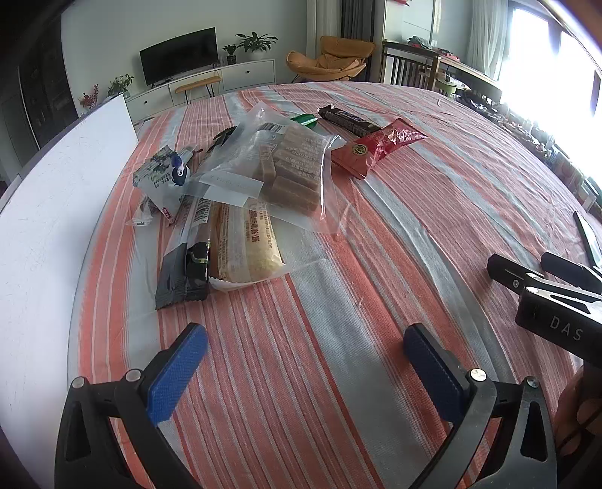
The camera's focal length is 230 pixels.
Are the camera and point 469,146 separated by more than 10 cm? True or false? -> True.
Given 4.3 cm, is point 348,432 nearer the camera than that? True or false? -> False.
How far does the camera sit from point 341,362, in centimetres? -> 10.7
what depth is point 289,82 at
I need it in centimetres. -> 212.6
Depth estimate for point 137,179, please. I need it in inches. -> 5.4
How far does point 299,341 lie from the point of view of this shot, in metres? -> 0.114
